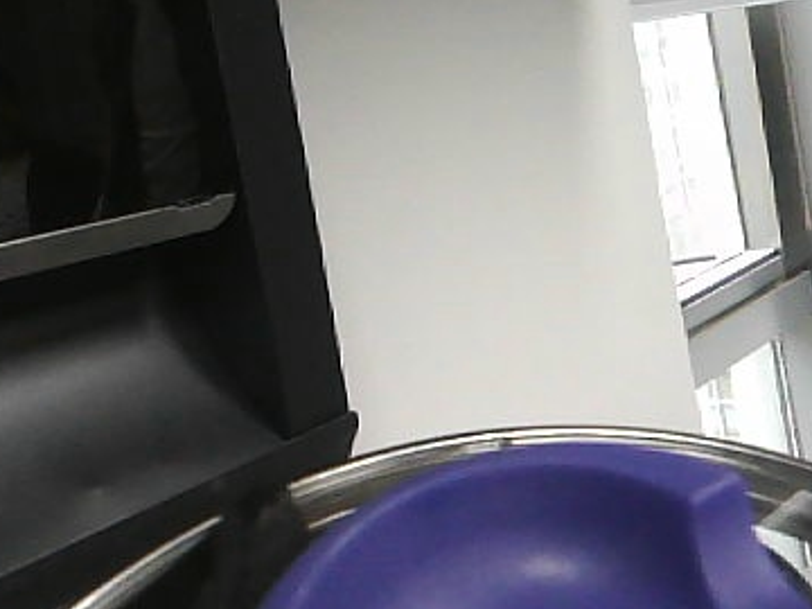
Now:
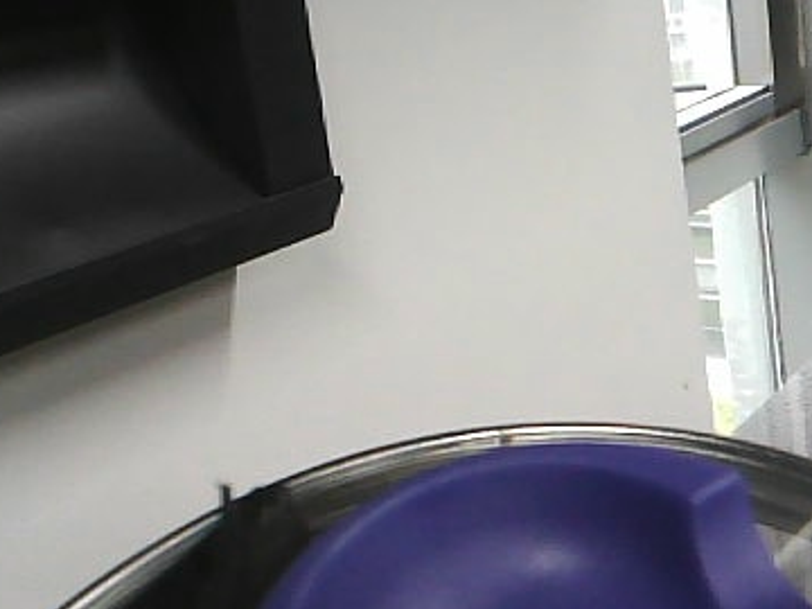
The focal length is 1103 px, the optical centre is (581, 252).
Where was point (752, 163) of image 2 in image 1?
[767, 325]
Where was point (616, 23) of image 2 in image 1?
[617, 228]
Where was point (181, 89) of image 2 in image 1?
[210, 344]
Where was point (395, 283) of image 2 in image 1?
hidden
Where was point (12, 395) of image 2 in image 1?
out of view
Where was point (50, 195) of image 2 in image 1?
[90, 456]
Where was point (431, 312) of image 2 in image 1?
hidden
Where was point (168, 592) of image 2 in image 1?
on the gripper
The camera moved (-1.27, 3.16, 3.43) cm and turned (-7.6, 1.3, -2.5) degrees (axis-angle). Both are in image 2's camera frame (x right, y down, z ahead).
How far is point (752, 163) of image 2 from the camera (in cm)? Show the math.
Match in image 1: (767, 325)
Lens distortion: small
Without the rotation = (767, 325) rotated by (7.6, -1.3, 2.5) degrees = (741, 186)
Parallax in y = 186 - 163 = 23 px
Pixels from centre = 186 - 252 = -66 px
Depth = (focal length * move down - pixels from centre * move ahead) / parallax = (1103 * 3.16 - (-66) * 3.43) / 23 = (3485.48 - (-226.38)) / 23 = 3711.86 / 23 = 161.4 cm
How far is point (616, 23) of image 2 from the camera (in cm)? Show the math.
Match in image 1: (617, 228)
Lens distortion: small
Without the rotation = (617, 228) rotated by (7.6, -1.3, 2.5) degrees = (596, 81)
Parallax in y = 81 - 23 = 58 px
Pixels from centre = 81 - 252 = -171 px
Depth = (focal length * move down - pixels from centre * move ahead) / parallax = (1103 * 3.16 - (-171) * 3.43) / 58 = (3485.48 - (-586.53)) / 58 = 4072.01 / 58 = 70.2 cm
